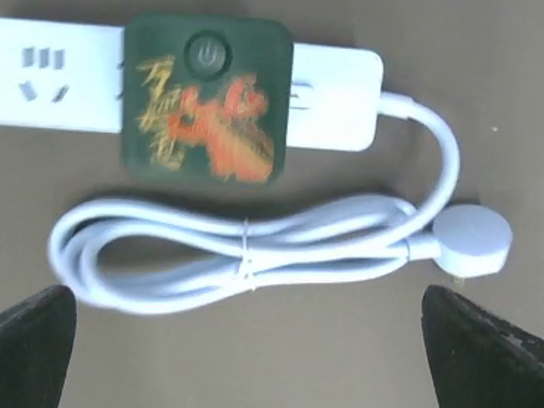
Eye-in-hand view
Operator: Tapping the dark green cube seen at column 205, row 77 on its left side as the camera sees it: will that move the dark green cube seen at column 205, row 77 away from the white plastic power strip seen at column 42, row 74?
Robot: Yes.
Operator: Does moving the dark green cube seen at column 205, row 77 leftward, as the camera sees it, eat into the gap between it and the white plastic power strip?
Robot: Yes.
